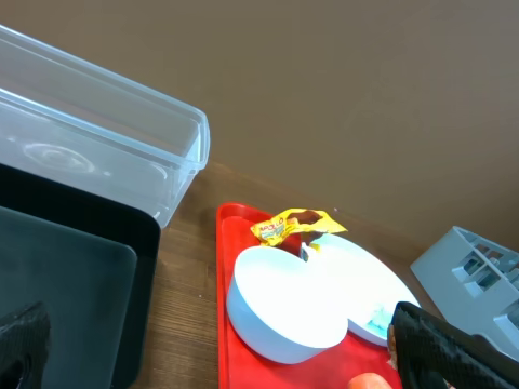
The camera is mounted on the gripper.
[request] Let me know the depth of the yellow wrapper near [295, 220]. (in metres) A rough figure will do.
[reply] It's 0.44 m away.
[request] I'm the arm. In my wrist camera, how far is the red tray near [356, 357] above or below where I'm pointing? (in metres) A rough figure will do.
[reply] Approximately 0.24 m down.
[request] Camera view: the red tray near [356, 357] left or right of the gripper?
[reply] Right.
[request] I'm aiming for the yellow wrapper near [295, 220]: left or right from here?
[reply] Right, that's it.
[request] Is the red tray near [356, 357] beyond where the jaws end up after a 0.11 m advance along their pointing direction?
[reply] yes
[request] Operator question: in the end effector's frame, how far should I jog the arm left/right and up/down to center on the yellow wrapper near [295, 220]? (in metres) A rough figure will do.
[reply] It's 0.09 m right and 0.15 m down.
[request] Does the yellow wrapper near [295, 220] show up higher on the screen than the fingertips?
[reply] Yes.
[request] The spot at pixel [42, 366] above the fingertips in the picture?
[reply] No.
